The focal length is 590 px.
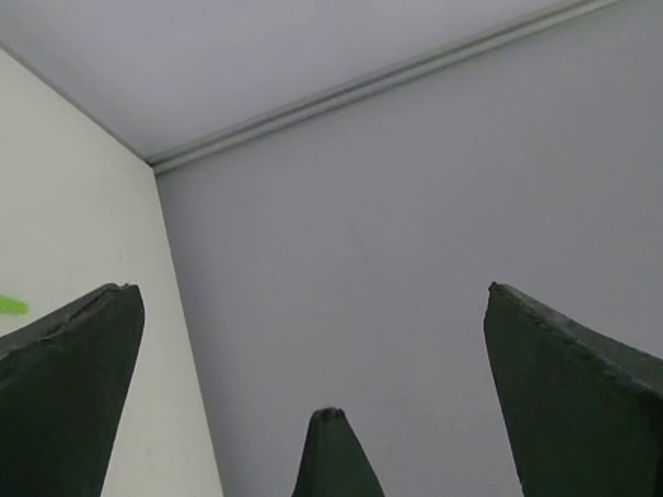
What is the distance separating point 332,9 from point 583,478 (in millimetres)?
765

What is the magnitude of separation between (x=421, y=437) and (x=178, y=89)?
590mm

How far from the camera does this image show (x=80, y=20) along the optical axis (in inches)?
26.08

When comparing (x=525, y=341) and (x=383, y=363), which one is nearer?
(x=525, y=341)

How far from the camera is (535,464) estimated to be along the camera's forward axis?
0.387 feet

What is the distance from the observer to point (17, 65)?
0.64 meters

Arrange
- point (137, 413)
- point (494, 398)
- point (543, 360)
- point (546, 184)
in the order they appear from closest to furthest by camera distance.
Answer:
1. point (543, 360)
2. point (137, 413)
3. point (494, 398)
4. point (546, 184)

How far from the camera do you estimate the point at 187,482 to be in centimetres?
71.1

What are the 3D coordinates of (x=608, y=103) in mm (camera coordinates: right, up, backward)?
(405, 214, -869)

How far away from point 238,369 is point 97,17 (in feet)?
1.70

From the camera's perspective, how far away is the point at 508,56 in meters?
0.92

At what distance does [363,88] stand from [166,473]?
0.63 metres

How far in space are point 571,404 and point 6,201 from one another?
22.51 inches

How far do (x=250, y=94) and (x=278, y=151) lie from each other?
10.9 cm

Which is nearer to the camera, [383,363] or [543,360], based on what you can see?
[543,360]

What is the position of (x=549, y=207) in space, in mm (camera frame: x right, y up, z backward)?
(308, 59, -847)

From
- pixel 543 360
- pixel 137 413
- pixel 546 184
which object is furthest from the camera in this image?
pixel 546 184

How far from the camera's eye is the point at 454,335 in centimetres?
83.0

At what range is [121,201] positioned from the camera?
2.608ft

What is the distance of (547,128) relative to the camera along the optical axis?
0.88m

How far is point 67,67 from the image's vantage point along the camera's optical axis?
0.72 m

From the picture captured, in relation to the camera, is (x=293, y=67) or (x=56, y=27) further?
(x=293, y=67)

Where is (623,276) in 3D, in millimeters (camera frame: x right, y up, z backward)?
(389, -37, -801)
